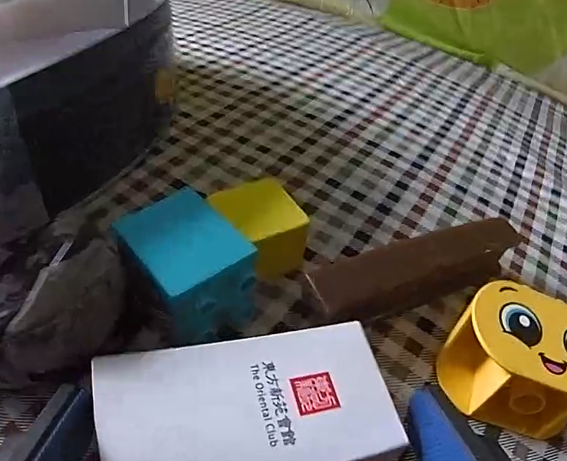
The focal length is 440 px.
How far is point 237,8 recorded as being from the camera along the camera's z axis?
410mm

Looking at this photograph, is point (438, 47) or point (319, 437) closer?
point (319, 437)

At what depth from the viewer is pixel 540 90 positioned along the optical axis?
1.156 ft

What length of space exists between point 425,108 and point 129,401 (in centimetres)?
26.8

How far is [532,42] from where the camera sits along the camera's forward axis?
0.33 meters

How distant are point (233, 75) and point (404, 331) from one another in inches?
8.35

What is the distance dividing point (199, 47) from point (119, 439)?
1.006 feet

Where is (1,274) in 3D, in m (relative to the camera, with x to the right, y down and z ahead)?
(-0.088, 0.012, 0.118)

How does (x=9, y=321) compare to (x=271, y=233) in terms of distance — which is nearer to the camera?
(x=9, y=321)

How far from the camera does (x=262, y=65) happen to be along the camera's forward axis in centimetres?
30.7

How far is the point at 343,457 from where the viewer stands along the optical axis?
0.307 ft

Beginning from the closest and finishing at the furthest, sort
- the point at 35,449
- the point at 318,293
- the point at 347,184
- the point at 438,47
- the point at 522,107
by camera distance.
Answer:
the point at 35,449, the point at 318,293, the point at 347,184, the point at 522,107, the point at 438,47

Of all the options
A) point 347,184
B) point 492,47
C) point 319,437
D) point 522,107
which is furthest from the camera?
point 492,47

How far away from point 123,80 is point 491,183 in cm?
20.1

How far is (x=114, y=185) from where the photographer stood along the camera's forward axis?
0.636 ft

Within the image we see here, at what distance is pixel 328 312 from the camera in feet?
0.44

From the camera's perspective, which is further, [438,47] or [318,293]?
[438,47]

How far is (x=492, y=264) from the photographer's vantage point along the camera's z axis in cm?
16.8

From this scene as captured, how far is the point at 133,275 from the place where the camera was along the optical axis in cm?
13.3

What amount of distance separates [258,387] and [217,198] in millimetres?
76

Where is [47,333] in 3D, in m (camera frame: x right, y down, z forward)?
(-0.064, 0.027, 0.105)

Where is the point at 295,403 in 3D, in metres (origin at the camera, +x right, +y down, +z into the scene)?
(0.003, 0.042, 0.102)

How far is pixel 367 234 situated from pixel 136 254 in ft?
0.33
